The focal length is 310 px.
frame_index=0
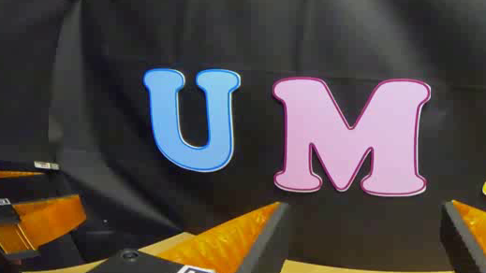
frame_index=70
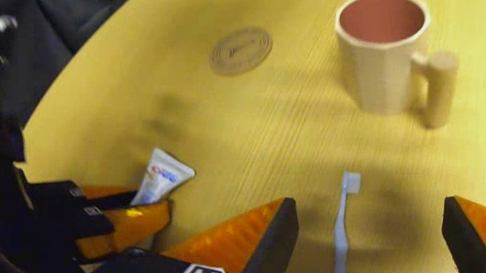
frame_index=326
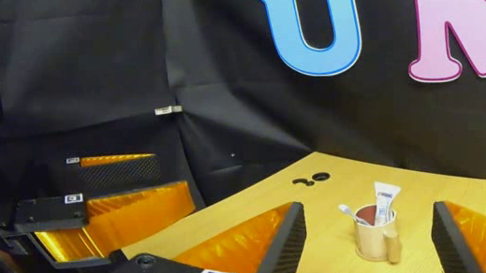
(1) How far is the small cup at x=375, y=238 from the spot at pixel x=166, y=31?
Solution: 1010 millimeters
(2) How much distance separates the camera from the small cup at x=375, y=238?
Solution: 500 millimeters
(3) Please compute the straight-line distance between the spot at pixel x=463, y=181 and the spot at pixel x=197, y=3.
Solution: 1048 millimeters
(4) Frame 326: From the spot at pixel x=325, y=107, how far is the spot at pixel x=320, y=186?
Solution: 257 millimeters
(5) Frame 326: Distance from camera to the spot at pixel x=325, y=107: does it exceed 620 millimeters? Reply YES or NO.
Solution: YES
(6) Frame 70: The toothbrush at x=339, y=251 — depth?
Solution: 216 millimeters
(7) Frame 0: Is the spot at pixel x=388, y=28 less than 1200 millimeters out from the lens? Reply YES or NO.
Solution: YES
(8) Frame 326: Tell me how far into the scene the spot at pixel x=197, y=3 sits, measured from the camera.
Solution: 967 millimeters
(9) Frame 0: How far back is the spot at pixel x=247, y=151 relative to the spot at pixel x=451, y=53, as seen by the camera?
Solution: 251 millimeters
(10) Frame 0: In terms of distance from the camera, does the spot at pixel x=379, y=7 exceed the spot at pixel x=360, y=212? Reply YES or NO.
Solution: NO
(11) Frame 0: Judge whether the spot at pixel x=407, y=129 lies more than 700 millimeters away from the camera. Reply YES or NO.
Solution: NO
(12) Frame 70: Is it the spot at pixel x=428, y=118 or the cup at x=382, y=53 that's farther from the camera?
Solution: the spot at pixel x=428, y=118
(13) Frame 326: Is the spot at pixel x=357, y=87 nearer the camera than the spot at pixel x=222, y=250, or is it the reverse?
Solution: the spot at pixel x=222, y=250
